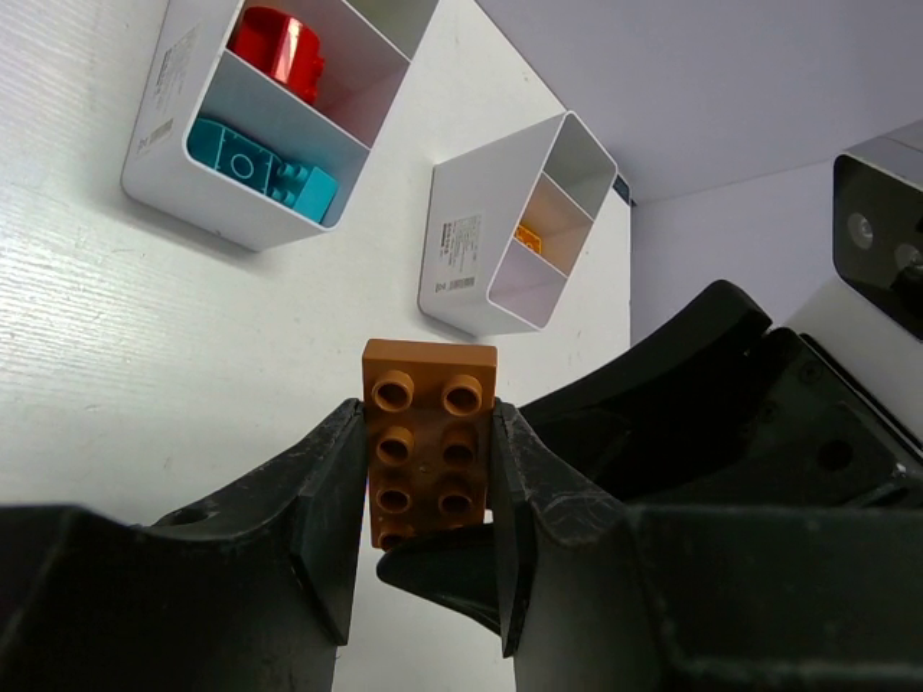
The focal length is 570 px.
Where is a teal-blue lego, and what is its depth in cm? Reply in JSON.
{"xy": [303, 188], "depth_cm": 31.5}
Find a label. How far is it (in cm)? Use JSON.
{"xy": [456, 263], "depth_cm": 45.9}
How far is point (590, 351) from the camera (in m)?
0.736
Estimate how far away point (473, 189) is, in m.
0.469
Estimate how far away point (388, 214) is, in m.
0.459
